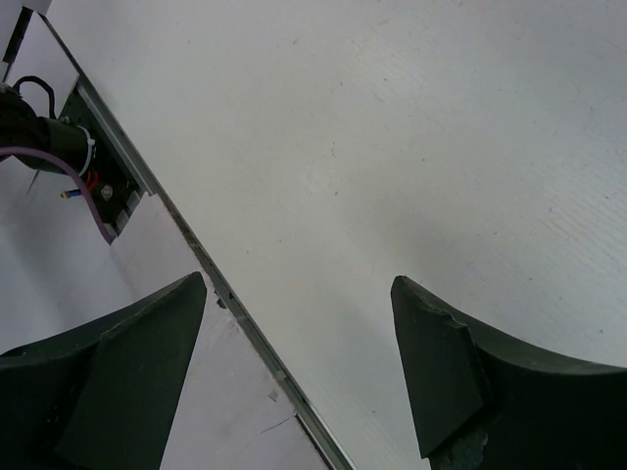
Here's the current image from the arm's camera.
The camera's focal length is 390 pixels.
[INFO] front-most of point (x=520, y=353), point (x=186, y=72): Point (x=520, y=353).
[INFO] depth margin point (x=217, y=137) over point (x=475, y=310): 0.13 m.
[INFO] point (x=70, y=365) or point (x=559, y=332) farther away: Point (x=559, y=332).
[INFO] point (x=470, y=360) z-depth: 0.08 m.
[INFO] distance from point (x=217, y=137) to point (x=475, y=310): 0.28 m.
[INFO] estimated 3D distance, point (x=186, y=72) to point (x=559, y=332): 0.41 m.
